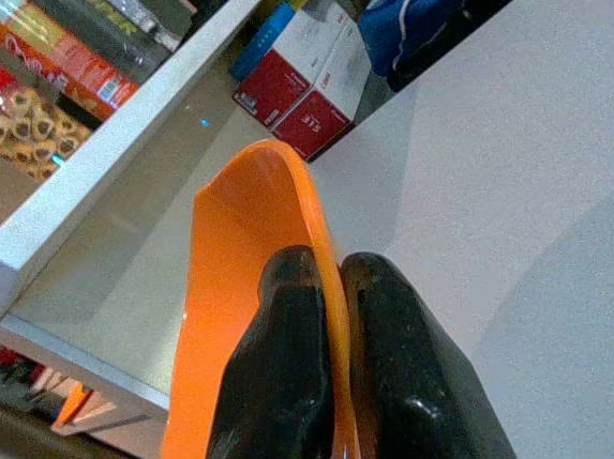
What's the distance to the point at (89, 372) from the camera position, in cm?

around 53.0 centimetres

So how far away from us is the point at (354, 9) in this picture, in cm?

around 106.2 centimetres

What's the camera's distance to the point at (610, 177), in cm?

around 29.7 centimetres

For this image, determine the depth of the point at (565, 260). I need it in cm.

around 28.2 centimetres

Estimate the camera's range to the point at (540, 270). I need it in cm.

around 29.2 centimetres

